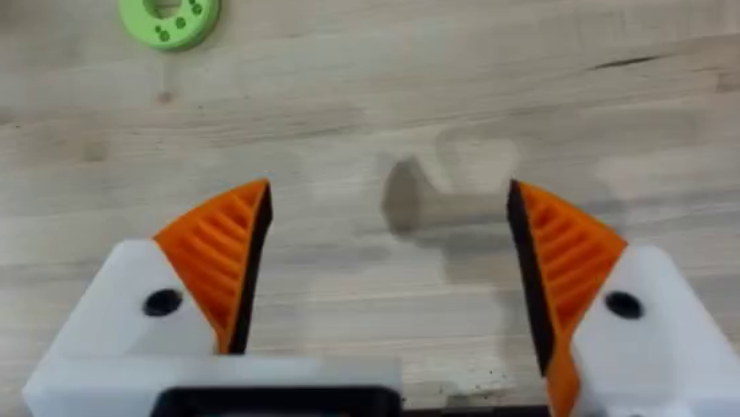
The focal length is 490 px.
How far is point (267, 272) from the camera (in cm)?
44.6
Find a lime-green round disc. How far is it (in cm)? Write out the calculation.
Pixel: (173, 32)
Endpoints: (119, 0), (219, 0)
Apparent size = 219 - 119 = 100 px
True size ~ 9.2 cm
Depth = focal length * true size / apparent size = 490 * 9.2 / 100 = 45.1 cm
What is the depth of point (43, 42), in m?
0.476
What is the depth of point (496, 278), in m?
0.419
